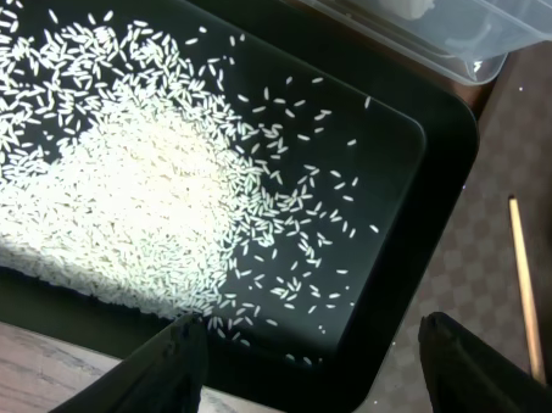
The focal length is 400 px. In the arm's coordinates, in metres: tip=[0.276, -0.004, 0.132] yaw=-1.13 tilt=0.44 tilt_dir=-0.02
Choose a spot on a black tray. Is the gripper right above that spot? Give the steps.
Black tray: at (441, 218)
Going straight down, the gripper lands at: (258, 237)
Offset right in the image: about 0.095 m
Offset up in the image: about 0.014 m
Image right, in the arm's axes = (cos(yaw), sin(yaw)) = (cos(-1.13), sin(-1.13)) = (0.427, -0.904)
Image up, in the arm's axes = (-sin(yaw), cos(yaw)) = (0.904, 0.427)
Move = offset right * image right + offset up * image up = 0.095 * (0.427, -0.904) + 0.014 * (0.904, 0.427) = (0.053, -0.080) m
Goal = tip + move = (0.276, -0.004) + (0.053, -0.080) = (0.329, -0.084) m
Length of the move = sqrt(0.053^2 + (-0.080)^2) = 0.096 m
Lined up (within 0.02 m)? 0.096 >= 0.02, so no
